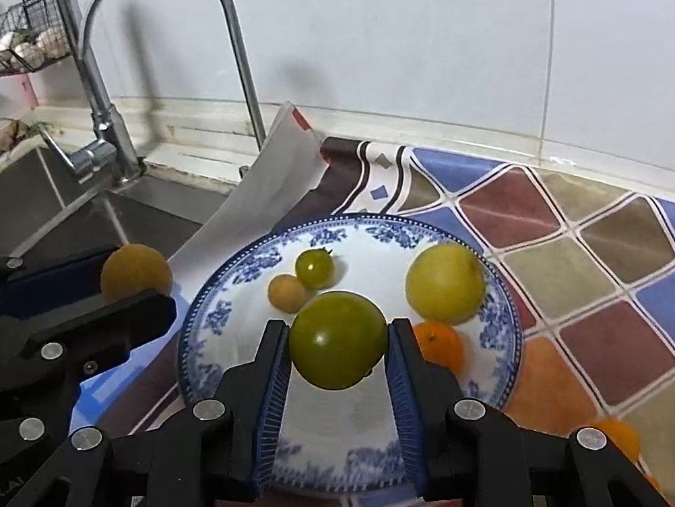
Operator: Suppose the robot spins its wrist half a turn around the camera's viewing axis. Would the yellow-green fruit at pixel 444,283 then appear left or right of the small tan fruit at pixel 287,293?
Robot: left
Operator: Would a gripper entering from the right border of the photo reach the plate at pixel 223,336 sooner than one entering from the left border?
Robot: no
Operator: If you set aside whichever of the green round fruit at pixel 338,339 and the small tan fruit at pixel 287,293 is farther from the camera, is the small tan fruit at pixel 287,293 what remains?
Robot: no
